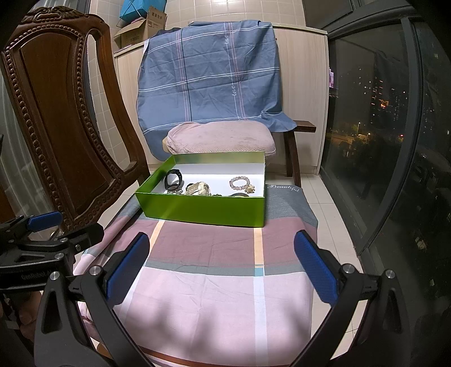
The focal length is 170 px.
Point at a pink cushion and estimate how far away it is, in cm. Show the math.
Position in the image: (220, 138)
Opposite edges: (166, 136), (273, 138)
Size in the image = sqrt((273 - 166)^2 + (138 - 136)^2) = 107 px
True size: about 37.6 cm
Depth = focal length * true size / size in the image = 170 * 37.6 / 107 = 59.7 cm
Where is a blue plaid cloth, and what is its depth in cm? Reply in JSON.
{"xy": [209, 76], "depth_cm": 93.4}
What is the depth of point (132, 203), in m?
0.384
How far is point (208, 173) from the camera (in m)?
0.509
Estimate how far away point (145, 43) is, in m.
0.831
